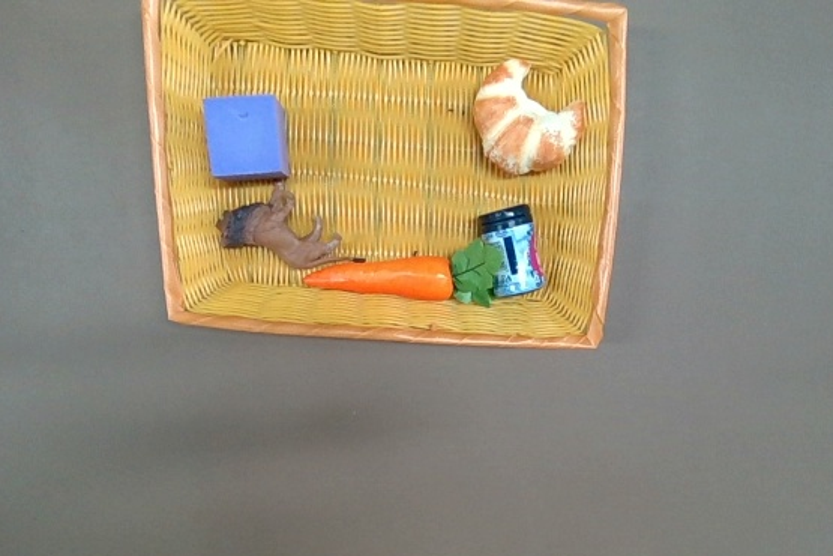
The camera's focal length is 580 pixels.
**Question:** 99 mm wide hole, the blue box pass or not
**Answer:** yes

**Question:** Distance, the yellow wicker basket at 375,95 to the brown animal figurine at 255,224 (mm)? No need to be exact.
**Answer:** 163 mm

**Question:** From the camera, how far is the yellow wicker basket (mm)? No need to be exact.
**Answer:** 536 mm

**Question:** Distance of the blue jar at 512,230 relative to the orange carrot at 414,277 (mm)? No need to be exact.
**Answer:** 98 mm

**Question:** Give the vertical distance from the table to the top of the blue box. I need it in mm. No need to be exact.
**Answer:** 64 mm

